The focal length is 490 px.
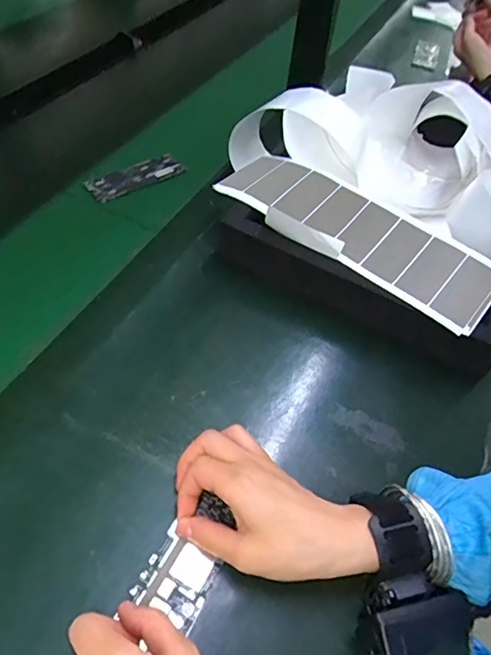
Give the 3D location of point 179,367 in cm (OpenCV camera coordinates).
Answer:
(-5.9, 3.6, 43.2)

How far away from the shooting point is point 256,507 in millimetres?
310

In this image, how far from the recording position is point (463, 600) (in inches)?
12.65

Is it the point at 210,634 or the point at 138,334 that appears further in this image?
the point at 138,334

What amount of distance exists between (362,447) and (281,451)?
0.07 meters

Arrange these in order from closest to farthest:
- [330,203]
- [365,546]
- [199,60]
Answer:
[365,546] < [330,203] < [199,60]

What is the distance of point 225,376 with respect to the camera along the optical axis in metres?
0.43

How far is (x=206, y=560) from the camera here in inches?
13.26

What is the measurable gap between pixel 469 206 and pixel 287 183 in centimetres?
19.5

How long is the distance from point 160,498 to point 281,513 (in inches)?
3.83

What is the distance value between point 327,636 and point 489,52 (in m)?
0.89

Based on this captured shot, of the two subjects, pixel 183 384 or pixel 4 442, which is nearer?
pixel 4 442

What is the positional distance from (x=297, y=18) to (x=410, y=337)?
0.54 m

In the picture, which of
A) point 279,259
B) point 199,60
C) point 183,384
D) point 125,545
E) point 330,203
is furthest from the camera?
point 199,60

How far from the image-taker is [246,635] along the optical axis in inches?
12.35

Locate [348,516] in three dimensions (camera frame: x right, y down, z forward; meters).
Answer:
(0.066, 0.122, 0.314)

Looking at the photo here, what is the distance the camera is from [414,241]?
0.50 meters

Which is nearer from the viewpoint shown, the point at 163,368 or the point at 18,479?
the point at 18,479

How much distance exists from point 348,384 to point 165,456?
0.17 m

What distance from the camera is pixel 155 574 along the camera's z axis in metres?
0.32

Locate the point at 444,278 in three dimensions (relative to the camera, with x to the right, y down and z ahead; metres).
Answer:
(0.205, -0.050, 0.502)

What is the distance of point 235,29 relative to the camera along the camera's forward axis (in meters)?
1.41

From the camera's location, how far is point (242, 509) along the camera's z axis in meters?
0.31
